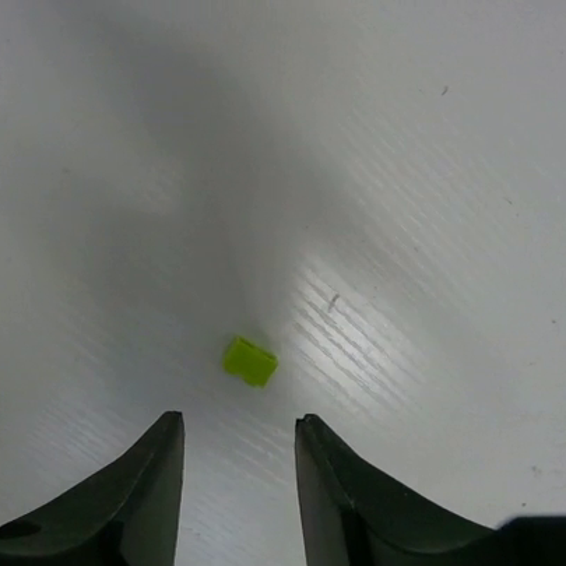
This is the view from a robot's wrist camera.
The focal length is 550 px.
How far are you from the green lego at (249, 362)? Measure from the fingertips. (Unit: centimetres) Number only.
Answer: 3.2
